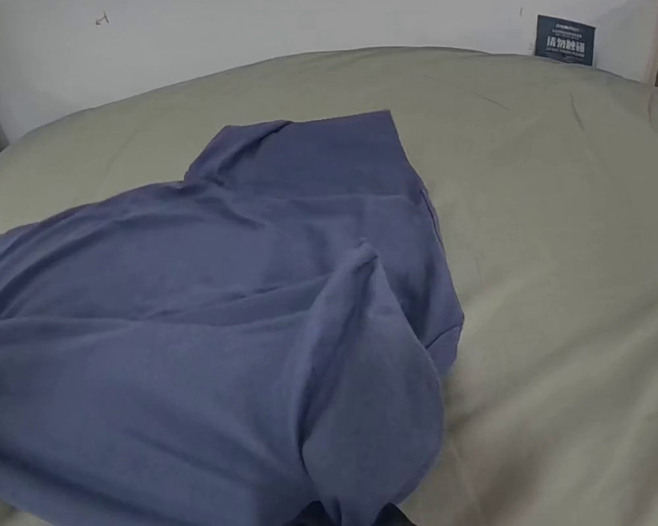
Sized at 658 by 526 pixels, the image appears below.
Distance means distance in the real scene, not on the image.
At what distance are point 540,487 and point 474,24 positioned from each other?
1.07 meters

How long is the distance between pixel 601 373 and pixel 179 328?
264mm

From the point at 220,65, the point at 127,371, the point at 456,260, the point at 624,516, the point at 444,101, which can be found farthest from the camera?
the point at 220,65

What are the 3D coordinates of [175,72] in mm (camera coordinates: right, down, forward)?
(-453, -585, 991)

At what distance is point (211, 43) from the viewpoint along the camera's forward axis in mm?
937

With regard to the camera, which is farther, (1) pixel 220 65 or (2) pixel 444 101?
(1) pixel 220 65

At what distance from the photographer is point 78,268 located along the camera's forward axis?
0.31m

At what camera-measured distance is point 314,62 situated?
776 mm

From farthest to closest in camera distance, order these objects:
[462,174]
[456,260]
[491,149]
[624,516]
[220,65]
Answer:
1. [220,65]
2. [491,149]
3. [462,174]
4. [456,260]
5. [624,516]

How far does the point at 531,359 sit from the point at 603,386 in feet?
0.16

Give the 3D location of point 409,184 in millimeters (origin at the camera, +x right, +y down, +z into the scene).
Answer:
(67, -68, 312)

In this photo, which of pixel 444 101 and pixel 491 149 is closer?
pixel 491 149

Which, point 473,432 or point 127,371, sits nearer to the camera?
point 473,432

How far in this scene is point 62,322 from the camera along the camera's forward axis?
251mm

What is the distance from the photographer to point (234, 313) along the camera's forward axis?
0.23 metres

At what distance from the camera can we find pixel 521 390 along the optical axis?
17.8 centimetres

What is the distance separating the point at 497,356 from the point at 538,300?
0.06 m

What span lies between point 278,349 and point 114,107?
0.98 meters

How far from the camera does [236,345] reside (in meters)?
0.21

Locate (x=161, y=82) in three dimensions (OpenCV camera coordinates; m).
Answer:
(-0.504, -0.568, 1.010)

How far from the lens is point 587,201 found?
0.971 feet

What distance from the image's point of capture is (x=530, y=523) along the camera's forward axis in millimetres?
126

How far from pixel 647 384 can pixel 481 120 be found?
0.37 meters
